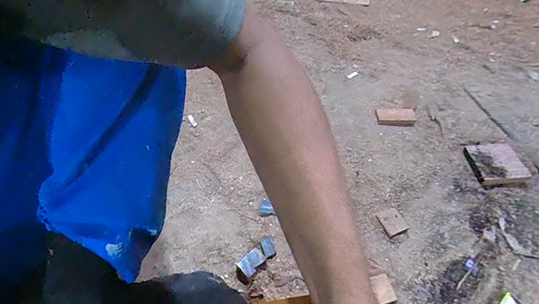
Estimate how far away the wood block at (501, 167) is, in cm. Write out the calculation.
Edge pixels: (464, 146), (531, 176)
Real span: about 12.9 cm
Span in the image = sqrt((531 - 464)^2 + (176 - 146)^2) = 73 px
Focal length: about 310 px
Distance from the camera = focal length * real span / span in the image = 310 * 12.9 / 73 = 54.8 cm
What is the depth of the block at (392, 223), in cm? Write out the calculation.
Edge pixels: (384, 210), (399, 234)
Real span: about 4.4 cm
Span in the image = sqrt((399 - 384)^2 + (234 - 210)^2) = 28 px
Distance from the camera = focal length * real span / span in the image = 310 * 4.4 / 28 = 48.7 cm
